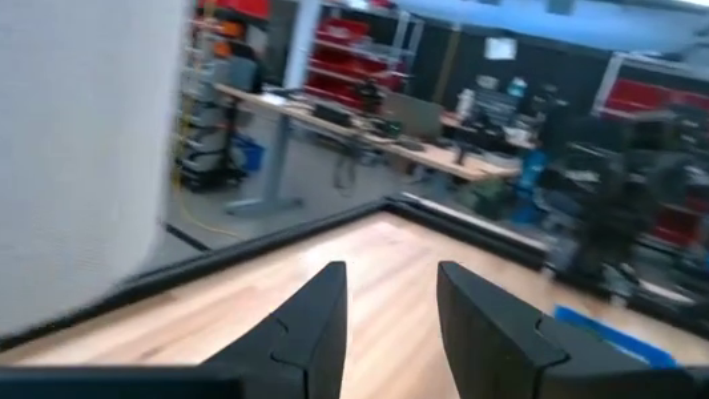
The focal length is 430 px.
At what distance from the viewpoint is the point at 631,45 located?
429.3 cm

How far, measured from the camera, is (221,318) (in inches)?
15.94

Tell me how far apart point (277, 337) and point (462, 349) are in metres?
0.040

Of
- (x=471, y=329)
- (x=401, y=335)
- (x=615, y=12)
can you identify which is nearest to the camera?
(x=471, y=329)

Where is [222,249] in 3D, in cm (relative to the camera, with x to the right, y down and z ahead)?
(-15.4, 5.8, 50.2)

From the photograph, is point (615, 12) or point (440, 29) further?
point (440, 29)

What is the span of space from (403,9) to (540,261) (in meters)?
5.050

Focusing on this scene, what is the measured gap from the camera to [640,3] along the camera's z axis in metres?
4.239

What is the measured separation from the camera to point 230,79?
267.9cm

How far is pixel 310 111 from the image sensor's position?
7.993ft

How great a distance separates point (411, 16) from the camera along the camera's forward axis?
513.5cm

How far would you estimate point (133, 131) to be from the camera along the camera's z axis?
0.151 metres

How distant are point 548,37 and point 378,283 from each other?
195.05 inches

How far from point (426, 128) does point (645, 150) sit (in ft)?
6.351

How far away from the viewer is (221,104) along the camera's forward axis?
2.995 m

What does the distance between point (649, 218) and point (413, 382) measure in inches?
18.94

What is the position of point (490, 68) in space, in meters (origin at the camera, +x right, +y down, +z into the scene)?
(1.527, -1.473, 4.862)

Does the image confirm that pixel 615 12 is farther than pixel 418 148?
Yes

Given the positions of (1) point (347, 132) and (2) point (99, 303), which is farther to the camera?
(1) point (347, 132)

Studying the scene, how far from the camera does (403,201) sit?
865 millimetres

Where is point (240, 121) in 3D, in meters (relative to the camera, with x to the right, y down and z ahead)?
(-0.871, -0.591, 3.292)

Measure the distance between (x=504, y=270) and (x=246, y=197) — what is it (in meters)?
2.776

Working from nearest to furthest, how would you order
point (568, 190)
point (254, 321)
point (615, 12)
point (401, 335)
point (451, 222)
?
point (254, 321)
point (401, 335)
point (568, 190)
point (451, 222)
point (615, 12)
